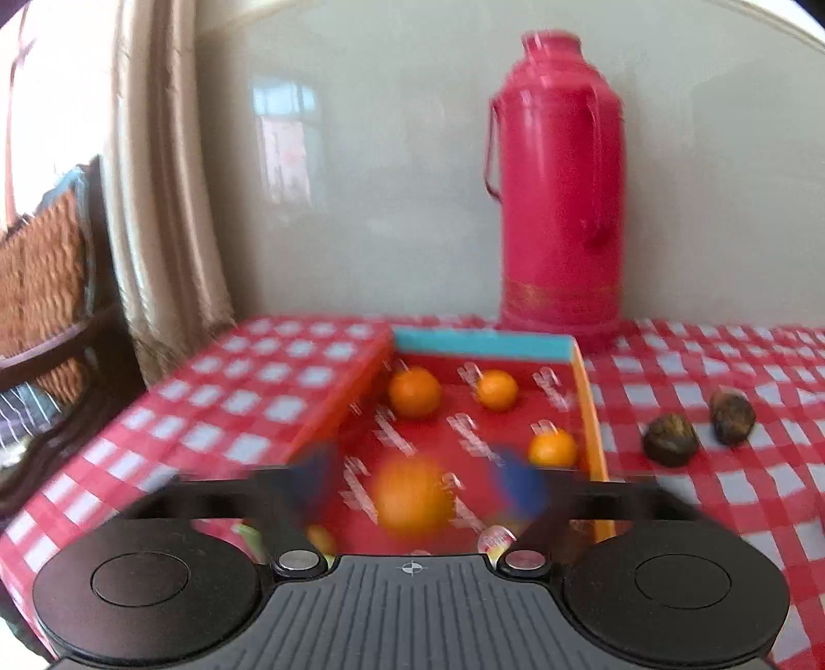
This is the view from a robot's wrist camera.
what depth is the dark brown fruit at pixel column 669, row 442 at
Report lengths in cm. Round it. 23
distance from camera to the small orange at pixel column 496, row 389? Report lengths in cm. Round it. 30
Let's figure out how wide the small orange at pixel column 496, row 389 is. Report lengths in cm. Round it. 3
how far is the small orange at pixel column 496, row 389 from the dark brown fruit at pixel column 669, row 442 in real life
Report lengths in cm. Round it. 14
